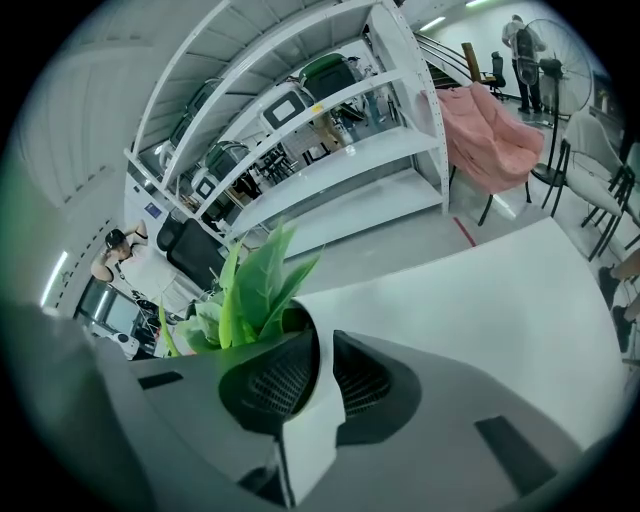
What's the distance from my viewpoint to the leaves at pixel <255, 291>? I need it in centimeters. Approximately 10.6 cm.
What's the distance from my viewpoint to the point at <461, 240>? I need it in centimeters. Approximately 82.3 cm.
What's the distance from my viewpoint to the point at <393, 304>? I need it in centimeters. Approximately 17.3 cm.
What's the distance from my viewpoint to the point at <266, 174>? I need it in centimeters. Approximately 310.1 cm.
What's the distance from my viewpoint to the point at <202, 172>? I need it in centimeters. Approximately 98.1 cm.
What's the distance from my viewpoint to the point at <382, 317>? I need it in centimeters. Approximately 17.2 cm.
